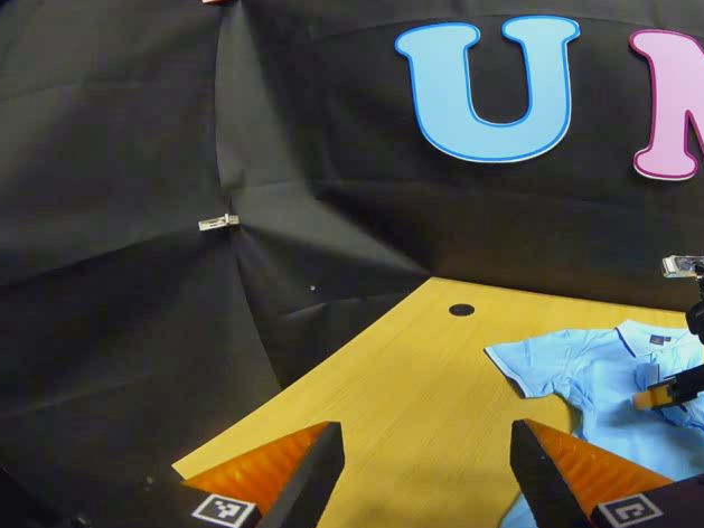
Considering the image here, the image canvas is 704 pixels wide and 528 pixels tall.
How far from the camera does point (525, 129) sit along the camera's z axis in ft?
1.742

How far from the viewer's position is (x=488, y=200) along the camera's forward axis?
659 millimetres

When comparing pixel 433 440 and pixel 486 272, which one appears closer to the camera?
pixel 433 440

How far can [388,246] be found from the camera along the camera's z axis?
34.71 inches

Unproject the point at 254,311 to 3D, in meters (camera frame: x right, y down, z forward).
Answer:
(-0.243, 0.130, 0.856)

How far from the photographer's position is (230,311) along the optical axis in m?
0.815

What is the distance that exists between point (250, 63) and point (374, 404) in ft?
2.835

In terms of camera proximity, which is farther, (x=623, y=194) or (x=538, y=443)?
(x=623, y=194)

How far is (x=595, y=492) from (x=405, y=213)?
0.753 metres

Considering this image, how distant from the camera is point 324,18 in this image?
0.635 m

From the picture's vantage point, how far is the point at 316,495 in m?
0.107

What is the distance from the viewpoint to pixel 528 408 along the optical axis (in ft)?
1.339

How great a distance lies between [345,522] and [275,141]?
0.827 metres

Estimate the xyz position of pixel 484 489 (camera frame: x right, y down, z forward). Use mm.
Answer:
(128, 284, 301)

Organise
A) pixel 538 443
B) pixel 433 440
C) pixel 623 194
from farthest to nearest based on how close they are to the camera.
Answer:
1. pixel 623 194
2. pixel 433 440
3. pixel 538 443

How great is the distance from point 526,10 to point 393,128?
38.3 centimetres

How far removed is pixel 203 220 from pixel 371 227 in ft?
1.303

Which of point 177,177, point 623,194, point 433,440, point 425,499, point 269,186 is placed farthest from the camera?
point 269,186

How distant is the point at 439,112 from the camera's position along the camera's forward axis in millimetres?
608

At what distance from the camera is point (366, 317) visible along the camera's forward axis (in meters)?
0.961

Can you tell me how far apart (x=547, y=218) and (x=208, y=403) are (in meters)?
0.911

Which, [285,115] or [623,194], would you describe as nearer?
[623,194]

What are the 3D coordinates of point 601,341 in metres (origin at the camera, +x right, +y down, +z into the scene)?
(0.445, 0.166, 0.521)
